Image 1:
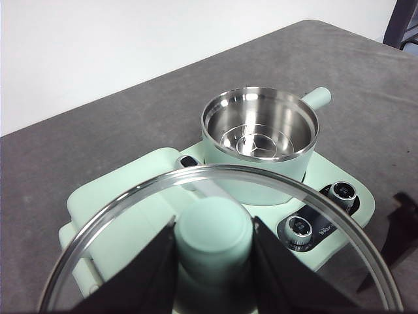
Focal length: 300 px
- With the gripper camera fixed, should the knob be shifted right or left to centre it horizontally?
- left
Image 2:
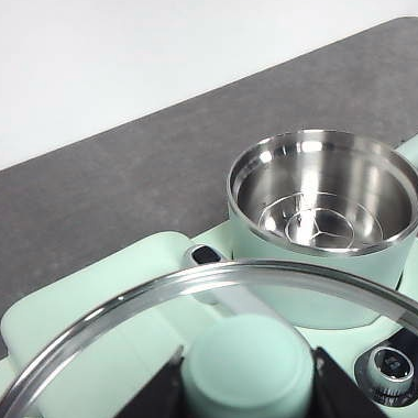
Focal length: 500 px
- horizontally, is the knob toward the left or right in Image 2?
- right
